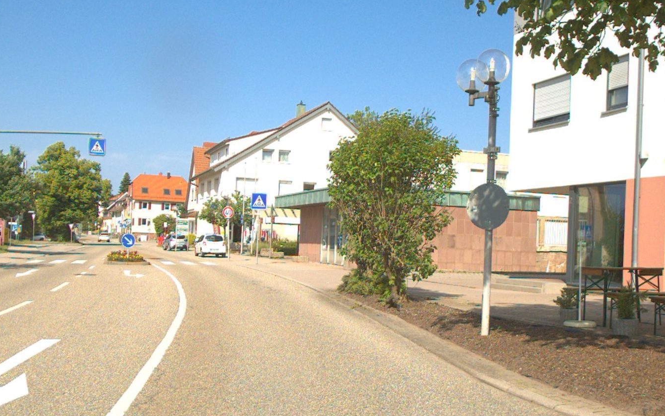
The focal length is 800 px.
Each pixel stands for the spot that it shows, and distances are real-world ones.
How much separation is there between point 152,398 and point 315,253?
35.4 meters

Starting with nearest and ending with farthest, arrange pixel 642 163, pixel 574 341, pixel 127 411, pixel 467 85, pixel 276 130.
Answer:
pixel 127 411, pixel 574 341, pixel 467 85, pixel 642 163, pixel 276 130

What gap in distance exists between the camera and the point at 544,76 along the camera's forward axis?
73.8 ft

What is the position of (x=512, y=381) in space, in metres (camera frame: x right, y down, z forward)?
(1.80, 1.66, 8.00)

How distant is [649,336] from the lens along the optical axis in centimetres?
914

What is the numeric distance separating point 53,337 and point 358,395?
531 centimetres

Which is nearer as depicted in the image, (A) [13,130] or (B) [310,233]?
(A) [13,130]

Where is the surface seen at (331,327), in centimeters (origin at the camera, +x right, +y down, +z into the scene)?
(-2, 182, 1269)

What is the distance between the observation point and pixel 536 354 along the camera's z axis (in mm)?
9190

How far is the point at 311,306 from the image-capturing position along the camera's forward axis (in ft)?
53.9

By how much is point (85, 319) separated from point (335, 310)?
4889 millimetres

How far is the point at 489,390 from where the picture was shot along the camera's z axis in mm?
7849

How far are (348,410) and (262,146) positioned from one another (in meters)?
62.7

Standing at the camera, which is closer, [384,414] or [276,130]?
[384,414]

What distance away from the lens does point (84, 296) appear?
57.3ft

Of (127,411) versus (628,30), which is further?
(628,30)

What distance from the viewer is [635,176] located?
18756 mm

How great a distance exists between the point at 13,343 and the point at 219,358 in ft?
9.30

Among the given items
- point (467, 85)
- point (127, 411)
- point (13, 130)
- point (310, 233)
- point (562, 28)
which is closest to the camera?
point (127, 411)

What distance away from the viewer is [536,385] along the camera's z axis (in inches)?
306

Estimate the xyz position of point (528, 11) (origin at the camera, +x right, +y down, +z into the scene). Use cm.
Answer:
(201, -193, 828)

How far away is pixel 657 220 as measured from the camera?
17859 mm

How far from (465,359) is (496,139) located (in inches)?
121
